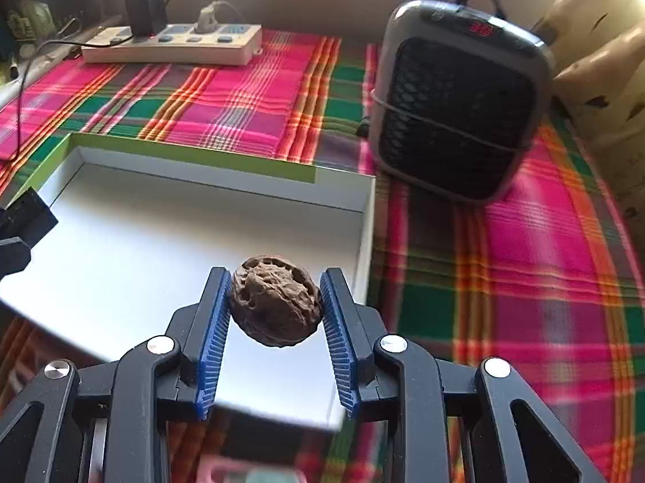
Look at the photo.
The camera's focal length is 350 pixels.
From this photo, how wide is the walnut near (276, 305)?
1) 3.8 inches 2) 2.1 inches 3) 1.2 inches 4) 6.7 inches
3)
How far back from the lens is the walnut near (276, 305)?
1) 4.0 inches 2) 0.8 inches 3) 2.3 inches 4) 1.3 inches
1)
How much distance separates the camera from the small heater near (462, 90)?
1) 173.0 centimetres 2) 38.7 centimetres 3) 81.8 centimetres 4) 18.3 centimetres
4)
